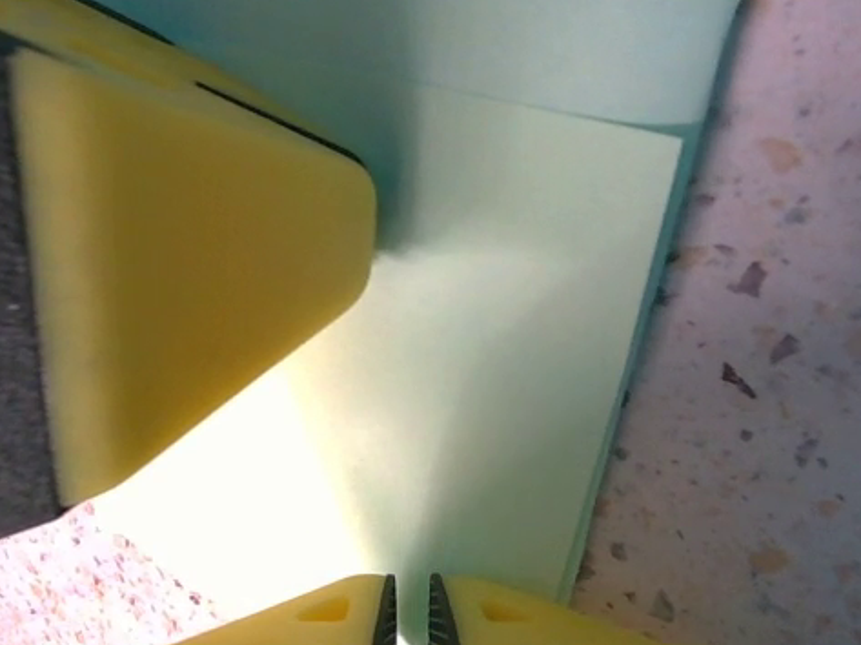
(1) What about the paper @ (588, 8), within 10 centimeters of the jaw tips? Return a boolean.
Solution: True
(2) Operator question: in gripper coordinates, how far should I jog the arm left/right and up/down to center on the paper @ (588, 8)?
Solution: 1.7 centimeters right, then 7.1 centimeters up
